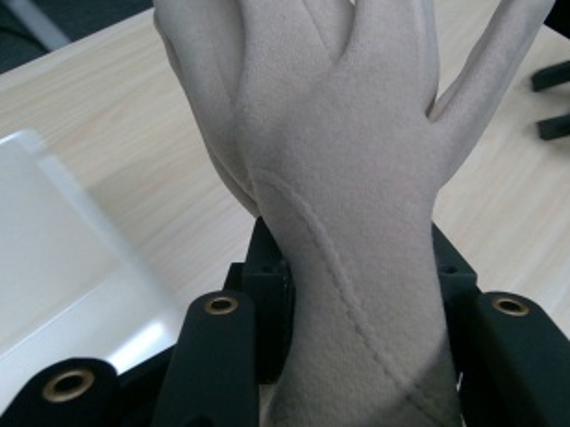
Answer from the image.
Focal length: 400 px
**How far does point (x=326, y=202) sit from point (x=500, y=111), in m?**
Approx. 0.41 meters.

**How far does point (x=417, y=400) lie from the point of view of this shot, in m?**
Approx. 0.07 meters.

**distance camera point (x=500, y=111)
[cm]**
Approx. 41 centimeters.

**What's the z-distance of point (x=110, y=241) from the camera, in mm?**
Approx. 311 millimeters.

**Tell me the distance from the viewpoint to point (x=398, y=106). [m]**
Approx. 0.08 meters.

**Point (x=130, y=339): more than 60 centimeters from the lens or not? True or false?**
False.

